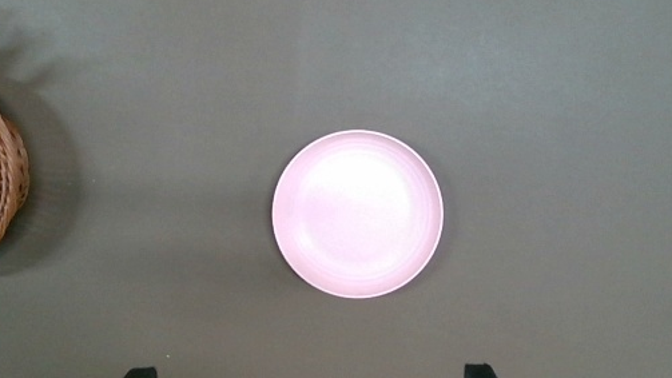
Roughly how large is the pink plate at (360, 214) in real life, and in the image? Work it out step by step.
True span ≈ 19.7 cm
Opposite edges: (271, 214), (442, 214)
Span in pixels = 442 - 271 = 171 px
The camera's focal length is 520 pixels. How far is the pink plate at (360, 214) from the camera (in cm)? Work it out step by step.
Depth = focal length × true span / span in pixels = 520 × 19.7 / 171 = 59.9 cm
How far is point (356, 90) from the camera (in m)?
0.599
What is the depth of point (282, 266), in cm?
63.0
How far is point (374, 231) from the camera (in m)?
0.614
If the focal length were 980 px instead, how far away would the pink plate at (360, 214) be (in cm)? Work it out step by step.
Depth = focal length × true span / span in pixels = 980 × 19.7 / 171 = 112.9 cm
